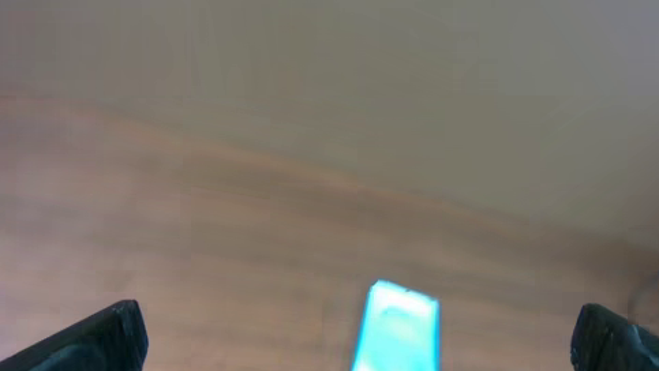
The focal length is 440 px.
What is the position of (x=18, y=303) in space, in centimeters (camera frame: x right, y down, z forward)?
(-21.7, 8.2, 33.0)

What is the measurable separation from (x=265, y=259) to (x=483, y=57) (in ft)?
1.287

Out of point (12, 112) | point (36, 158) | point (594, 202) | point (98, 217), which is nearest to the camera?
point (98, 217)

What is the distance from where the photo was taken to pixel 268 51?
570 mm

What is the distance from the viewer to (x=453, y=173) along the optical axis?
66.4cm

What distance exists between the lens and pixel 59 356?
0.240 feet

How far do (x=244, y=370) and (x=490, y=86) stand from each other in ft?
1.574

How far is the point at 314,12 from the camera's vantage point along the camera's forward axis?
550 mm

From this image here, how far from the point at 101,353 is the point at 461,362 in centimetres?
37.3

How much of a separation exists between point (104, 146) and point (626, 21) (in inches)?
27.42

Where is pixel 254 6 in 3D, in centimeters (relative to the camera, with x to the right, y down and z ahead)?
(-9.1, -22.1, 54.5)

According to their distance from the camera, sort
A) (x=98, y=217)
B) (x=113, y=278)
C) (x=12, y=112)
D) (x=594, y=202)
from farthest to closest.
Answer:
(x=594, y=202) → (x=12, y=112) → (x=98, y=217) → (x=113, y=278)

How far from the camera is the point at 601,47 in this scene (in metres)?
0.577

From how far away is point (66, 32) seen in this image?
55.3 cm

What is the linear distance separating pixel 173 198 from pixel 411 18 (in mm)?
361

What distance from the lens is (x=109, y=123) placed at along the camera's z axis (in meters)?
0.602

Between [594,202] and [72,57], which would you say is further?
[594,202]

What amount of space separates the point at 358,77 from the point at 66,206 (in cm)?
36.4

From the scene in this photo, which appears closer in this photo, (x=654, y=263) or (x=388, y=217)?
(x=388, y=217)

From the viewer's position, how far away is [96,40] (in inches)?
22.00

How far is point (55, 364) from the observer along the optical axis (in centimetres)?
7.2

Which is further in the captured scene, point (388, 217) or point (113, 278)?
point (388, 217)

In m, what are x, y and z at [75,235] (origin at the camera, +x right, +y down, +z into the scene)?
(-0.220, 0.043, 0.405)
